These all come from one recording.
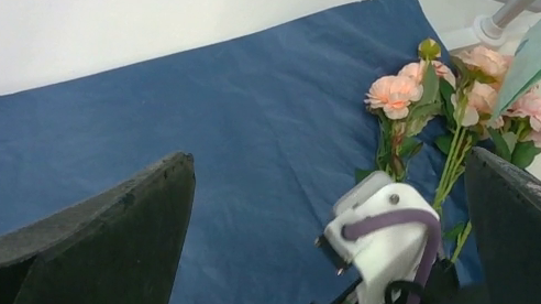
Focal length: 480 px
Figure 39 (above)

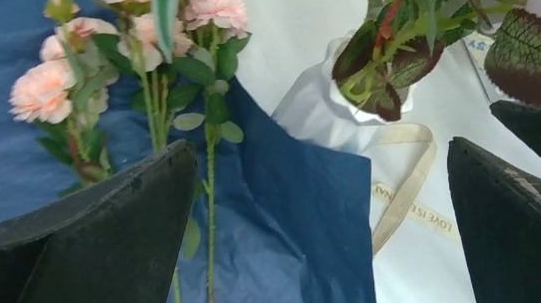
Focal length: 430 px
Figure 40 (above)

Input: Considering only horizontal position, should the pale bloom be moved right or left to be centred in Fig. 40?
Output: Right
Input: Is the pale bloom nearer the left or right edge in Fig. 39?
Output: Right
